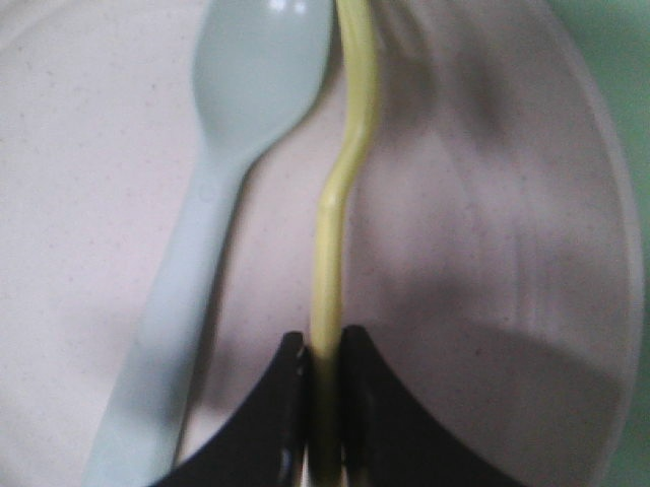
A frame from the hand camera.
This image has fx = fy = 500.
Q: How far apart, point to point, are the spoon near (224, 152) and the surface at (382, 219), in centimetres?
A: Roughly 4.3 centimetres
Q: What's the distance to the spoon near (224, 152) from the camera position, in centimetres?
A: Roughly 12.7 centimetres
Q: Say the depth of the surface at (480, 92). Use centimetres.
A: Roughly 11.9 centimetres
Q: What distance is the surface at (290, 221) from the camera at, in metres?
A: Roughly 0.125 metres
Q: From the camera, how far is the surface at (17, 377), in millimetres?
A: Roughly 133 millimetres
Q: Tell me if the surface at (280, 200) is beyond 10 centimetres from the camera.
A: Yes
